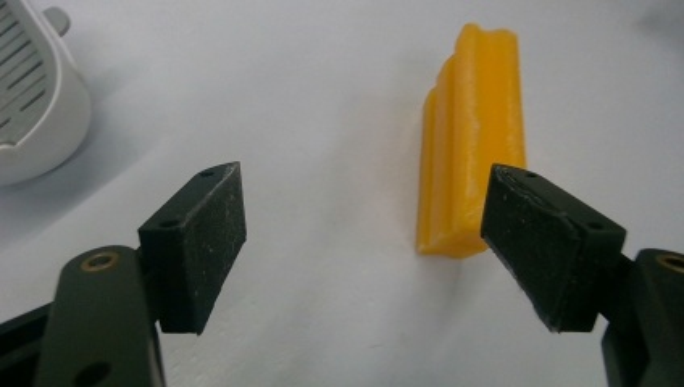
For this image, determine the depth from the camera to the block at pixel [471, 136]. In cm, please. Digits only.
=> 15.5
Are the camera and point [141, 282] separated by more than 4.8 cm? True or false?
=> True
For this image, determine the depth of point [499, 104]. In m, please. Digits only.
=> 0.161
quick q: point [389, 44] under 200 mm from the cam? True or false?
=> False
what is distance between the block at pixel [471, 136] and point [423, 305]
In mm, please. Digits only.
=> 96
